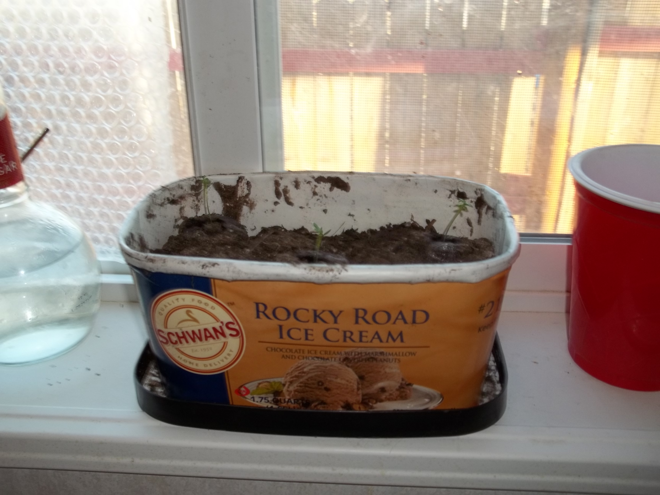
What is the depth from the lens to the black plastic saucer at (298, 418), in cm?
35.6
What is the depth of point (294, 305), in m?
0.289
